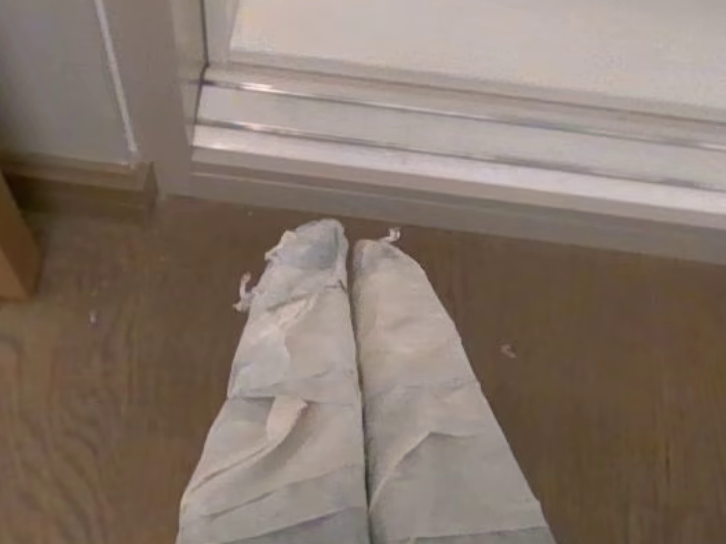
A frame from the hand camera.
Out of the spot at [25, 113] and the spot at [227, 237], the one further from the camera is the spot at [227, 237].
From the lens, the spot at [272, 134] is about 79.0 cm away.
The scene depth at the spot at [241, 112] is 79.6 cm.
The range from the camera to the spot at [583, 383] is 79.7 cm.
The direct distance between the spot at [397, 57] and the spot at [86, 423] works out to 42.9 cm.
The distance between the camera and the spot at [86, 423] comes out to 72.4 cm.
